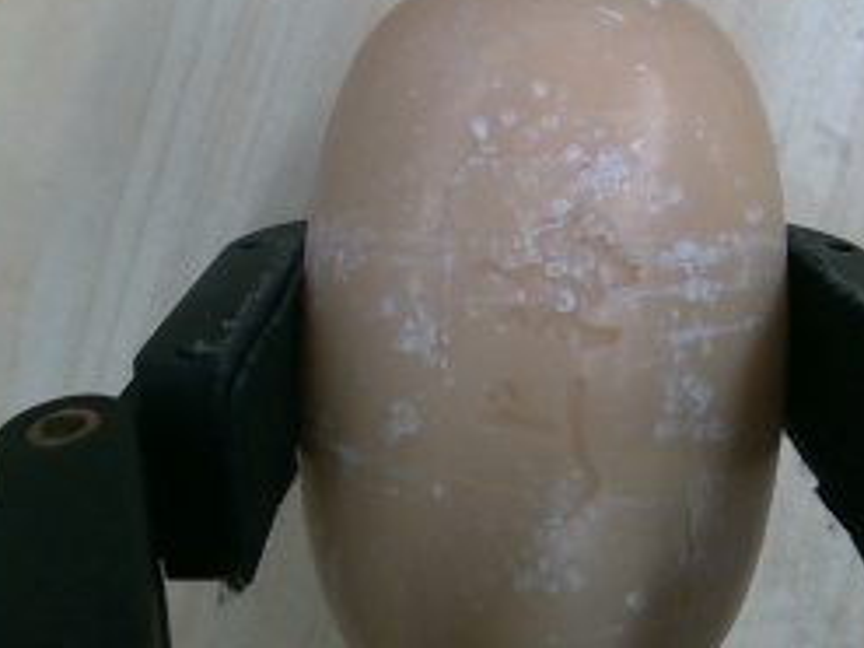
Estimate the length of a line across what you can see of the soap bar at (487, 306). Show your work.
True size ≈ 5.2 cm
Opposite edges: (306, 306), (781, 306)
Apparent size = 781 - 306 = 475 px
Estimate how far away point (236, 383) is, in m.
0.069
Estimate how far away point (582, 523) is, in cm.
7.3
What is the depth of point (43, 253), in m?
0.136
